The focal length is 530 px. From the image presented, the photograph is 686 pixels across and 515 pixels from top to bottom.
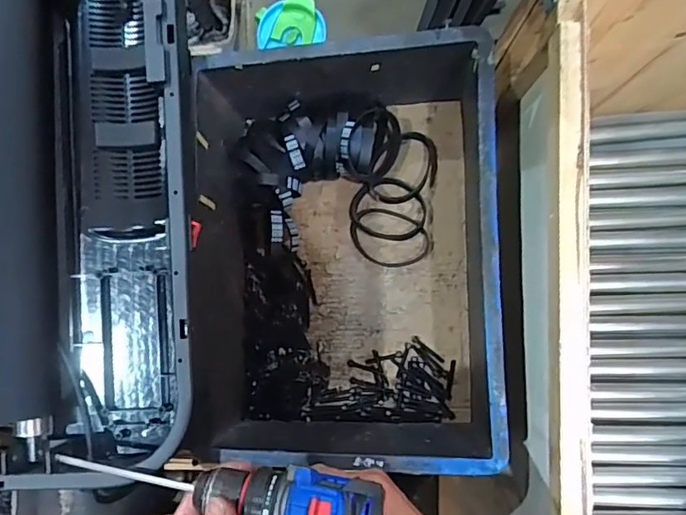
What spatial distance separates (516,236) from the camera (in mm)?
675

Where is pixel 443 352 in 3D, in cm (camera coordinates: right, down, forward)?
(13.5, 13.0, 71.6)

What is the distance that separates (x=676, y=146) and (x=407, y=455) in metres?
0.703

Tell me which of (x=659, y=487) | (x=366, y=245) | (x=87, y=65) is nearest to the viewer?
(x=87, y=65)

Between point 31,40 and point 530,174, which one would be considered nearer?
point 31,40

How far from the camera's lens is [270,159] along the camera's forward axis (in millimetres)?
689

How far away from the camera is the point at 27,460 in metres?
0.415

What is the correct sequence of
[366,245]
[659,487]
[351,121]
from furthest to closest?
1. [659,487]
2. [366,245]
3. [351,121]

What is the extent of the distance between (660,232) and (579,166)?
532 mm

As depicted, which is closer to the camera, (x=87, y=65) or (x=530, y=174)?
(x=87, y=65)

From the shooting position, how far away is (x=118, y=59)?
48.5 cm

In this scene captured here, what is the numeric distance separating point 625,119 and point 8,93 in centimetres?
87.1

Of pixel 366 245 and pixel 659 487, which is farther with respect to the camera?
pixel 659 487

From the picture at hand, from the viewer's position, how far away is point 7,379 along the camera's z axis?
1.399 ft

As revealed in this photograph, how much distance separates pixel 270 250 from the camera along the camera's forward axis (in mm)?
744

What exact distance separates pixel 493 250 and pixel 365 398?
0.927 feet

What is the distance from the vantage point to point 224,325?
0.693m

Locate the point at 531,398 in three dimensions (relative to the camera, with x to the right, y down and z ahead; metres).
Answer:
(0.217, 0.163, 0.611)

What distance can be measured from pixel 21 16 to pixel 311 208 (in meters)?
0.413

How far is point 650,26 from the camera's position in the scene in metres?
0.623

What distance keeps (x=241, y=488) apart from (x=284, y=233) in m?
0.378

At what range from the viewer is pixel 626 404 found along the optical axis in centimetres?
95.6

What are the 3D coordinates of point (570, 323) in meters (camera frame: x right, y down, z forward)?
(0.198, 0.059, 0.469)
